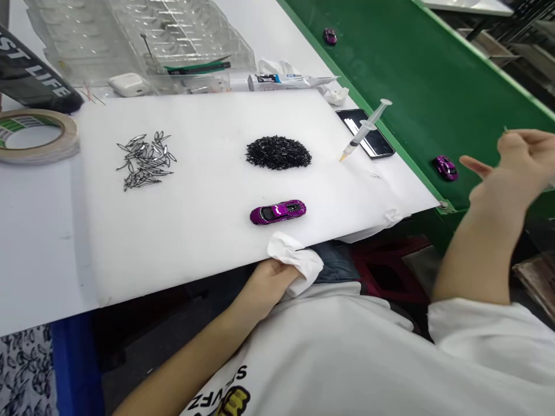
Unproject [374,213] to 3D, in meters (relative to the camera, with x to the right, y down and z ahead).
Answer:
(0.145, 0.011, 0.260)

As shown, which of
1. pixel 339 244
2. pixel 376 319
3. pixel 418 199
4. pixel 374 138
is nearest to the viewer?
pixel 376 319

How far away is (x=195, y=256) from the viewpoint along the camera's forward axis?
224 millimetres

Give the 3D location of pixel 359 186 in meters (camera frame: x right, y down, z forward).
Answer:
(0.131, -0.045, 0.280)

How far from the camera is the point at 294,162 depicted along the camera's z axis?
285mm

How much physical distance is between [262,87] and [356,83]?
11.04 inches

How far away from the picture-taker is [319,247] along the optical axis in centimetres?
40.1

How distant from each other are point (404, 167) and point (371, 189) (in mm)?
113

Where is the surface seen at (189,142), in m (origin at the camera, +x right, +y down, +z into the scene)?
(-0.133, -0.132, 0.294)

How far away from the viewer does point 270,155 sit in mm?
283

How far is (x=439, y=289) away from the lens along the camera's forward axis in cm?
24.0

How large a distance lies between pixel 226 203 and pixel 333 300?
24.8 cm

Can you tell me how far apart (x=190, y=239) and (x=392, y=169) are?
13.73 inches

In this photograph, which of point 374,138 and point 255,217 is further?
point 374,138

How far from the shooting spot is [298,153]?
11.39 inches

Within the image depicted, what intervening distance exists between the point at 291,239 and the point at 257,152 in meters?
0.18

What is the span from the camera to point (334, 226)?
24.8 cm

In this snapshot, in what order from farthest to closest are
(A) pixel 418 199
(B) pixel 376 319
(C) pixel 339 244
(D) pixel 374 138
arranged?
(C) pixel 339 244, (D) pixel 374 138, (A) pixel 418 199, (B) pixel 376 319

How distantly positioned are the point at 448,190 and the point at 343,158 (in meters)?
0.25

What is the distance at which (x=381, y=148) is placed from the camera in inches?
12.91

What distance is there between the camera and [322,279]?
1.149ft

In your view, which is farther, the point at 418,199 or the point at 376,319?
the point at 418,199
